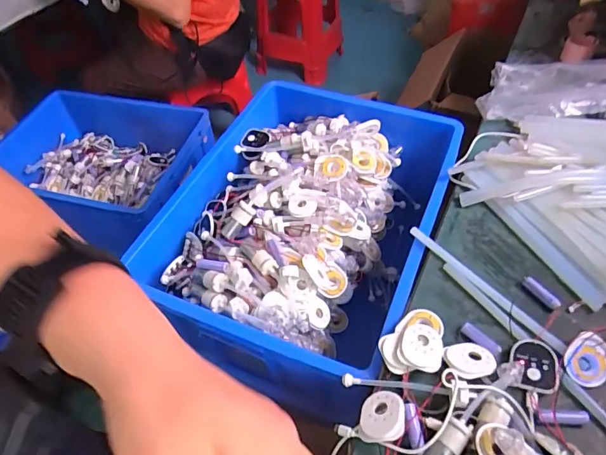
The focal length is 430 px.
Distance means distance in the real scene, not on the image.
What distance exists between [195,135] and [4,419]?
1.09 metres

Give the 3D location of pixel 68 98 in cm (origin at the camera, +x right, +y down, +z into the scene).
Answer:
(-74.6, -40.8, 135.4)

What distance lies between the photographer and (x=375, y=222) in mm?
830

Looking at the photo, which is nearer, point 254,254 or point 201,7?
point 254,254

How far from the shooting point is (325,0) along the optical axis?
201.9 cm

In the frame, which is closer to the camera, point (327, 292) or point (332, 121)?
point (327, 292)

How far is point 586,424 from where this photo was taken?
453 millimetres

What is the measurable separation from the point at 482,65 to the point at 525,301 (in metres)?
1.22

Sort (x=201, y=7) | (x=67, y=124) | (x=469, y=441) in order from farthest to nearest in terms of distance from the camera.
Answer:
(x=67, y=124), (x=201, y=7), (x=469, y=441)

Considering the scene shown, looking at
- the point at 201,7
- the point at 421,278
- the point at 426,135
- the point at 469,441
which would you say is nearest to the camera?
the point at 469,441

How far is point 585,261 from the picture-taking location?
0.57 metres

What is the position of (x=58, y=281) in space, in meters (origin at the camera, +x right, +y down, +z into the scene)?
(-0.115, 0.025, 0.200)

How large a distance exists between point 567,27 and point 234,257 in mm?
945

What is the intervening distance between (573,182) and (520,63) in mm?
407

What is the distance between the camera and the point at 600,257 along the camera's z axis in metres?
0.56

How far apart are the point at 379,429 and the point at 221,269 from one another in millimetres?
308

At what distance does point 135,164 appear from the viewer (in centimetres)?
130.5

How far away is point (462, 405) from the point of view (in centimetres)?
44.9

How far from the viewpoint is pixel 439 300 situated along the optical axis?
562mm

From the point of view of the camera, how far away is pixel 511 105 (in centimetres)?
78.5

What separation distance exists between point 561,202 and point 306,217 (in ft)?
1.22

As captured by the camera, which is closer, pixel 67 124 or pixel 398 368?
pixel 398 368

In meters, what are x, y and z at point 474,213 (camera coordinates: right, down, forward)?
(0.266, -0.021, 0.661)
